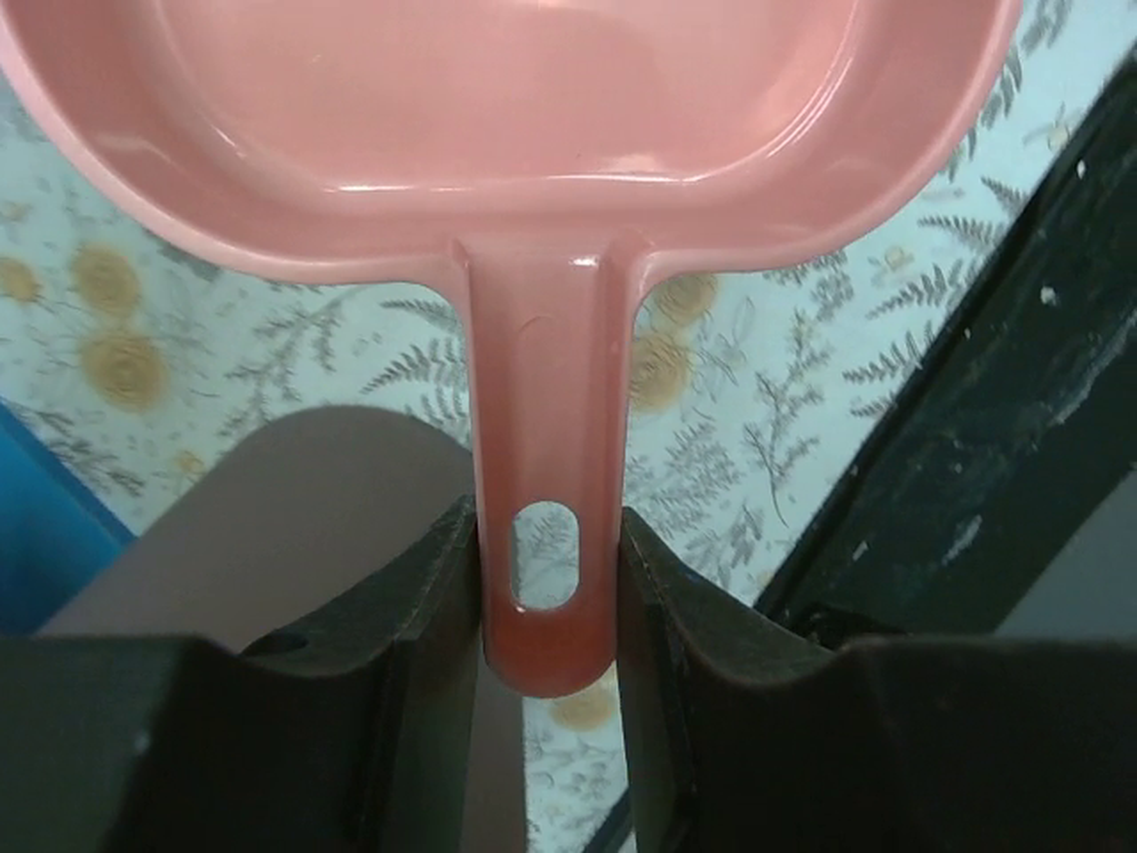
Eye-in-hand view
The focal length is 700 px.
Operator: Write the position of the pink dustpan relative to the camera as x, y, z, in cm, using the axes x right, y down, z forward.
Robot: (-0.5, -4.8, 12.1)
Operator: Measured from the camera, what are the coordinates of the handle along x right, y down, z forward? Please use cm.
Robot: (0.0, -1.8, 10.8)
